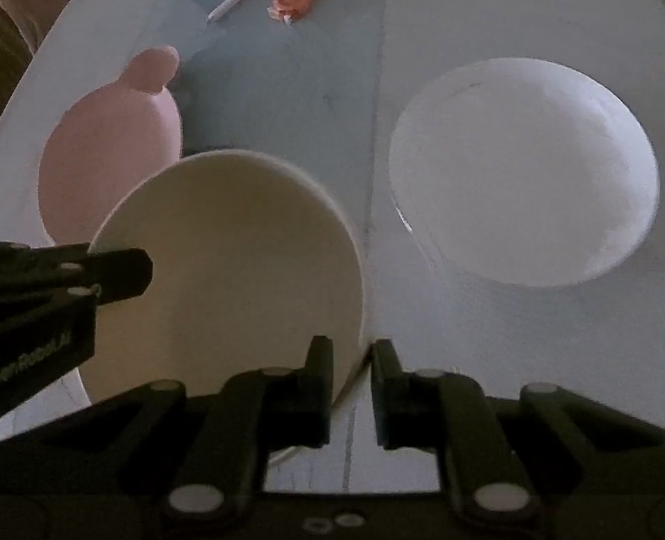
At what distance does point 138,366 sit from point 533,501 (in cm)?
15.4

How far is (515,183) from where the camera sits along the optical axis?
37.6 cm

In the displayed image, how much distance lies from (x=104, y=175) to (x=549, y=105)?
40.5cm

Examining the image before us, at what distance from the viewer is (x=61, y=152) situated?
456mm

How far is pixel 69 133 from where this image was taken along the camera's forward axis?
463 mm

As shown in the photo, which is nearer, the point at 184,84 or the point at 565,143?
the point at 565,143

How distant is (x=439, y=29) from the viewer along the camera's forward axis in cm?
45.6

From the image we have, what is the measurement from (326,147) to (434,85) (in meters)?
0.103

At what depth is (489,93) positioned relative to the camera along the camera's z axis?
0.392m

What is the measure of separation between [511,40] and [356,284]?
389mm

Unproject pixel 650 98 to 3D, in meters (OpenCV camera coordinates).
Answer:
(0.284, -0.149, 0.381)

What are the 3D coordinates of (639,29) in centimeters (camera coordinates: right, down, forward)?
(30.9, -23.7, 41.3)

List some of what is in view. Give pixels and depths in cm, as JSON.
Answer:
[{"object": "cream bowl", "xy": [229, 270], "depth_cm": 18.4}]

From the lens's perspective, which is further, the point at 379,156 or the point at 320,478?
the point at 379,156

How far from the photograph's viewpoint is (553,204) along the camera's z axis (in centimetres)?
36.3

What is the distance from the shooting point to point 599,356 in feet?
1.031

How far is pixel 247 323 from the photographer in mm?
180
